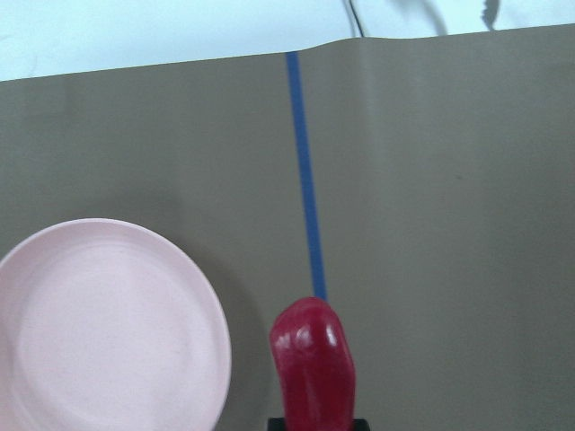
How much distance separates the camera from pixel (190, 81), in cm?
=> Approximately 34.6 centimeters.
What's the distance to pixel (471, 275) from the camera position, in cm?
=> Approximately 32.4 centimeters.
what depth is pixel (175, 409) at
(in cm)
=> Approximately 32.3 centimeters.
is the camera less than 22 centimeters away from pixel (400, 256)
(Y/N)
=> N.
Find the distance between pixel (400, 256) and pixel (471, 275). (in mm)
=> Approximately 56 millimeters.
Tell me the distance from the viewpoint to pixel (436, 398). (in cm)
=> Approximately 31.9 centimeters.
